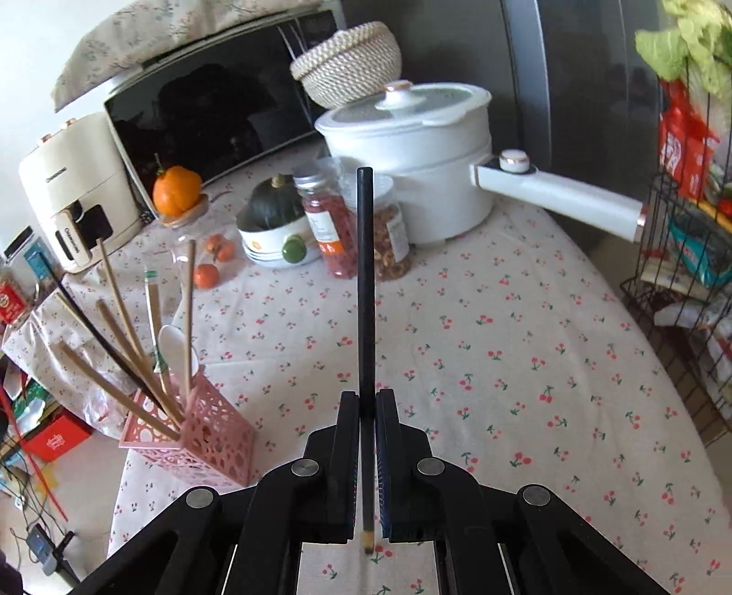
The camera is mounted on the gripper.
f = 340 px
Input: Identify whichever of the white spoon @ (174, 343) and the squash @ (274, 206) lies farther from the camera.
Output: The squash, it's more distant.
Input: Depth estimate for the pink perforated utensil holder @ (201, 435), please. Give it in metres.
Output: Its depth is about 0.230 metres.
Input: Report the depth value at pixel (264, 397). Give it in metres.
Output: It's 0.341 metres away.
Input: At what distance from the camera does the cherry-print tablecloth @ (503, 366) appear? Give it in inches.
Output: Somewhere near 11.8 inches.
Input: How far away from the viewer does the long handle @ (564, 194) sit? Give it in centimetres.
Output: Roughly 30.1 centimetres from the viewpoint.
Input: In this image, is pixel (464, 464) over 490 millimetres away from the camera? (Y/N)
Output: N
